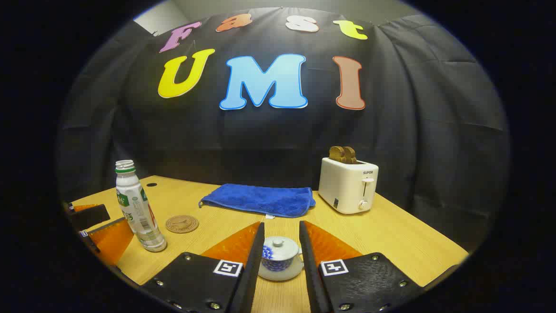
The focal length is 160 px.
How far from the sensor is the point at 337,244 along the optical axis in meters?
0.090

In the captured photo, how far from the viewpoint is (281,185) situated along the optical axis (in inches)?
25.87

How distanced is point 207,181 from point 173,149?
258 mm

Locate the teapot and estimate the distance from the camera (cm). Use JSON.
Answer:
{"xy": [280, 260], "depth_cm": 15.2}

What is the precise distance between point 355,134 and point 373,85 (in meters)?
0.346

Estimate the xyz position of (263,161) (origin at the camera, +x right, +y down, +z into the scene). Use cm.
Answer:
(-6.2, 2.3, 64.1)

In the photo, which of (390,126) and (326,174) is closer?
(326,174)

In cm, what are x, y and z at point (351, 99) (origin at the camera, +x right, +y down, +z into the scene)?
(34.8, -30.5, 61.6)

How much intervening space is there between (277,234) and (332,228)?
0.459 ft

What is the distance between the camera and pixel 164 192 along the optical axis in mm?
492

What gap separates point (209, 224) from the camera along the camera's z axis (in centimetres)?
32.8

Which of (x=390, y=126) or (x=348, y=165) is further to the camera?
(x=390, y=126)

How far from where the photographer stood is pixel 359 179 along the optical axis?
0.374m

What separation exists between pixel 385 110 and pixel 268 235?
79.8 cm

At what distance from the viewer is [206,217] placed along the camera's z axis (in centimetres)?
36.3

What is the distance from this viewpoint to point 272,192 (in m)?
0.526

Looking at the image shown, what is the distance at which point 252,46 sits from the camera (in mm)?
572

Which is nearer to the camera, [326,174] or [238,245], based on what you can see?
[238,245]
